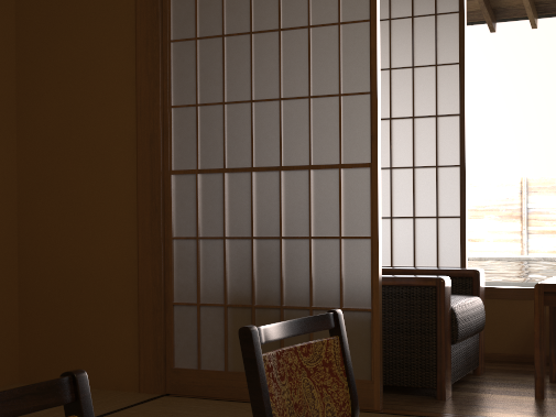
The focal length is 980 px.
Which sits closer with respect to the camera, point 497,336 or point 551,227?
point 497,336

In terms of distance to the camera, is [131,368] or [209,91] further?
[209,91]

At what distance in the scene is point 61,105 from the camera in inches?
180

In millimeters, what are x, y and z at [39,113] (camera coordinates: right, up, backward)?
(-1144, 454, -4620)

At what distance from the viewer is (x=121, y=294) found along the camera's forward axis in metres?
4.43

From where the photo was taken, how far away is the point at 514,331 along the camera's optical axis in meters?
5.41

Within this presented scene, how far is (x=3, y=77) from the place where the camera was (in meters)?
4.59

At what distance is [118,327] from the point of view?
444cm

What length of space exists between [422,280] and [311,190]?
2.08 ft

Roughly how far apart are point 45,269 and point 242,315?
2.93m

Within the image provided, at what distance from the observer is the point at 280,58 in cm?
417

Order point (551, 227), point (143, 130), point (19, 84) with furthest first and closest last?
1. point (551, 227)
2. point (19, 84)
3. point (143, 130)

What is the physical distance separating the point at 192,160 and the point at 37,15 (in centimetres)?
369

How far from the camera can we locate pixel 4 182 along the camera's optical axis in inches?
181

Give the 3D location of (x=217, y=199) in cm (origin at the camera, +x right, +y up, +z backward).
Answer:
(-50, 7, -798)

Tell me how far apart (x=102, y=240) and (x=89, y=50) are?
0.89m

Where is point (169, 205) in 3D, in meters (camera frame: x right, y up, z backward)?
(-0.49, 0.01, -4.36)

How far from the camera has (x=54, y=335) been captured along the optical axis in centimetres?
458

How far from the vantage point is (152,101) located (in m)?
4.37

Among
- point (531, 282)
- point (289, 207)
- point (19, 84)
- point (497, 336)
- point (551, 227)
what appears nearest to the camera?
point (19, 84)

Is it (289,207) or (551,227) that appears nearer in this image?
(289,207)

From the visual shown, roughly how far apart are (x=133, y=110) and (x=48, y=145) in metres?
0.49

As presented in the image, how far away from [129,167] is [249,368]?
2487mm
